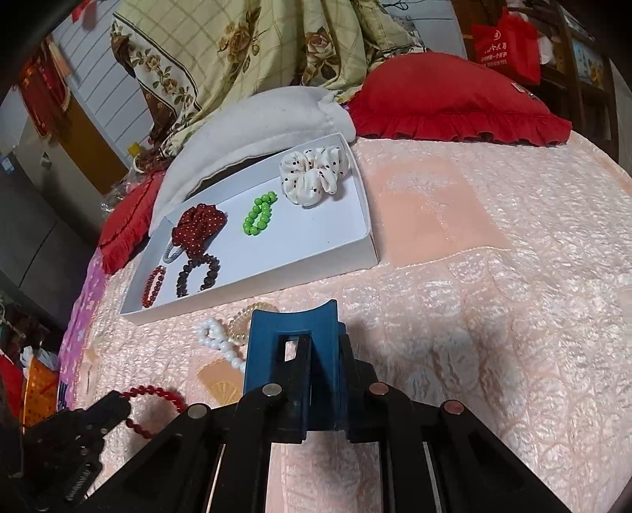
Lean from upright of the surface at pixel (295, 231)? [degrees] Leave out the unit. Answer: 89
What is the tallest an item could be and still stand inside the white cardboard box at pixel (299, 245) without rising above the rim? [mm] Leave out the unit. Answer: 28
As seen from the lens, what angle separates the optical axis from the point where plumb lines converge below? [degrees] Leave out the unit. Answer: 45
